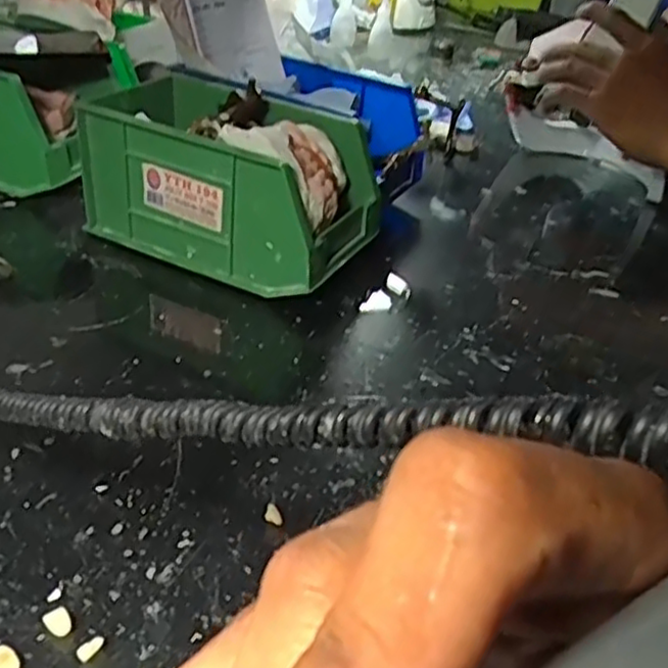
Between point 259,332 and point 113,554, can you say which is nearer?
point 113,554

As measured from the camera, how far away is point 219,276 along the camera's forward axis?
0.440 meters

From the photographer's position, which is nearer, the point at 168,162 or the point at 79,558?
the point at 79,558

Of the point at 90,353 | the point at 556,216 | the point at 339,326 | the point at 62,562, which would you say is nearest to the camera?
the point at 62,562

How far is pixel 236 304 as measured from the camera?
1.402ft

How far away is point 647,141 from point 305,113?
246 millimetres

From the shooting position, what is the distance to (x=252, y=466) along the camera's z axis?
314mm

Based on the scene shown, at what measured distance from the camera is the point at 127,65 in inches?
21.23

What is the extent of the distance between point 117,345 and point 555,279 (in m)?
0.286

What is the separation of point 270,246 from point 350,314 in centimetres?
6.1

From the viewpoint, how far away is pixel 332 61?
1.836ft

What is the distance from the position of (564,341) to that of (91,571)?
0.940 feet

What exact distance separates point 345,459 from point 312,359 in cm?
7.5

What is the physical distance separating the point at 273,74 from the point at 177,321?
219mm

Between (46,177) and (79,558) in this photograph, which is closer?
(79,558)

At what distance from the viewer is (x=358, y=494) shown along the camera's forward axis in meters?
0.309

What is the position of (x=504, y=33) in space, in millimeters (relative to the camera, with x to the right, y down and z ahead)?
(280, -495, 1177)

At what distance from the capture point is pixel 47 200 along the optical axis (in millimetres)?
501

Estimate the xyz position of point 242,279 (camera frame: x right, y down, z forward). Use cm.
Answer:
(-5.5, -3.3, 43.3)

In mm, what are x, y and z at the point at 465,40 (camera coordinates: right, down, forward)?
(234, -524, 1276)

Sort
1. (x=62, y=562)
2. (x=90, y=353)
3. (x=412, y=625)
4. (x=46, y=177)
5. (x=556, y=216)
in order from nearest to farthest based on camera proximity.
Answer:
(x=412, y=625) → (x=62, y=562) → (x=90, y=353) → (x=46, y=177) → (x=556, y=216)

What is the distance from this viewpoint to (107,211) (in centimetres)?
45.8

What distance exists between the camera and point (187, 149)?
406 millimetres
